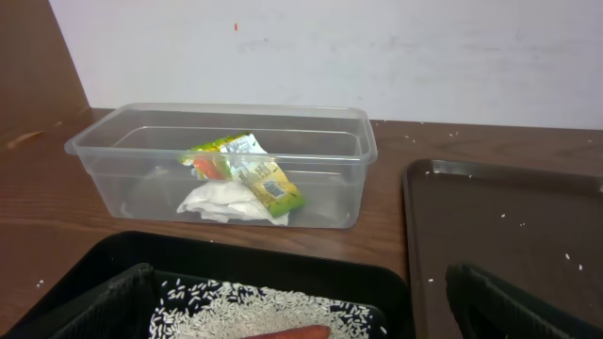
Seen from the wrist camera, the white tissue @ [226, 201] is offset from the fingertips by 3.3 inches left.
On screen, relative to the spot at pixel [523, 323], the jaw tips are higher.
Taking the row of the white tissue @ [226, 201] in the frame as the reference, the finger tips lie below it.
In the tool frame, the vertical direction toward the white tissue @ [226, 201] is down.
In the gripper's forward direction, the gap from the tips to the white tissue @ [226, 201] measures 8.4 inches.
